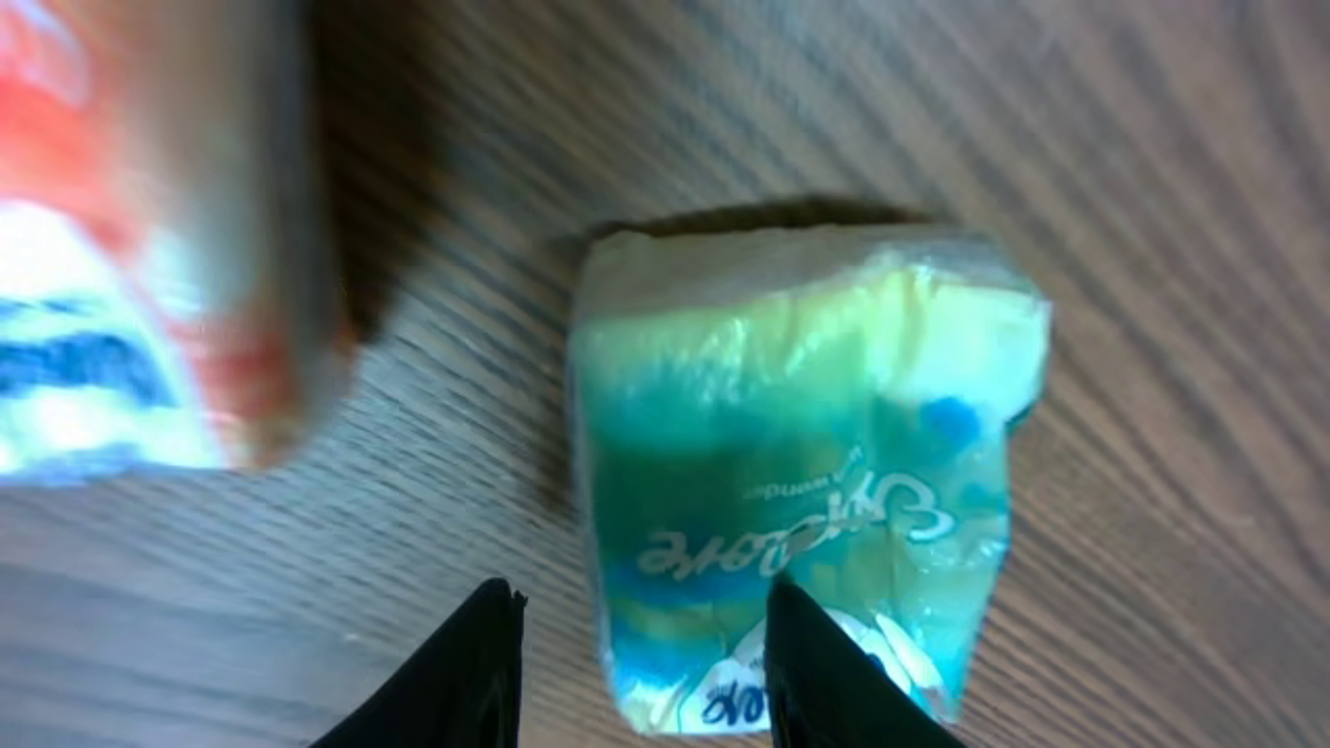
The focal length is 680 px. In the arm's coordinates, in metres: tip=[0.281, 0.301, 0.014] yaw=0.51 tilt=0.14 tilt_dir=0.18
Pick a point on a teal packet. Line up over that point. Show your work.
Teal packet: at (805, 364)
Going straight down, the gripper lands at: (657, 618)
Offset right in the image ~ 0.017 m
Offset up in the image ~ 0.040 m
Image right, in the arm's axes = (cos(yaw), sin(yaw)) = (cos(0.51), sin(0.51)) = (0.873, 0.488)
Image up, in the arm's axes = (-sin(yaw), cos(yaw)) = (-0.488, 0.873)
Move = offset right * image right + offset up * image up = 0.017 * (0.873, 0.488) + 0.040 * (-0.488, 0.873) = (-0.005, 0.043) m
Target = tip + move = (0.281, 0.301) + (-0.005, 0.043) = (0.276, 0.344) m
Distance to move = sqrt((-0.005)**2 + 0.043**2) = 0.043 m
Lined up before the move (within 0.02 m)? 0.043 >= 0.02, so no
